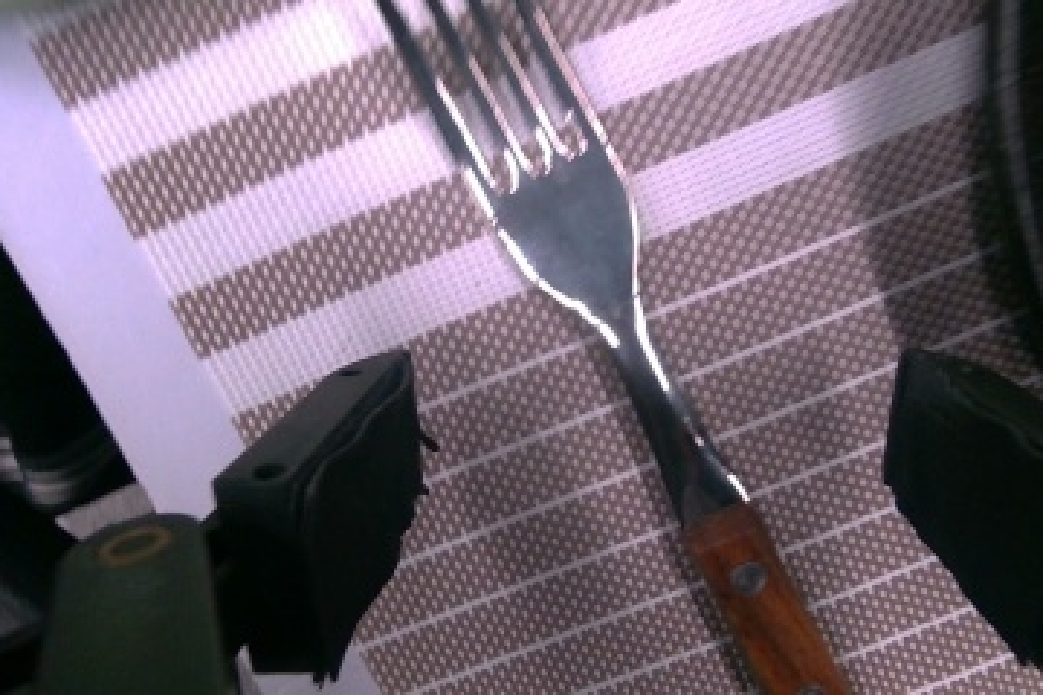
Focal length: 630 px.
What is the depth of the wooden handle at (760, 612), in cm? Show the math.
Real span: about 1.4 cm
Opposite edges: (730, 629), (797, 594)
Span in pixels = sqrt((797 - 730)^2 + (629 - 594)^2) = 76 px
Distance from the camera = focal length * real span / span in pixels = 630 * 1.4 / 76 = 11.6 cm
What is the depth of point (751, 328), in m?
0.11
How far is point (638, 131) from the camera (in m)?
0.11
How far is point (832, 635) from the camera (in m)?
0.12
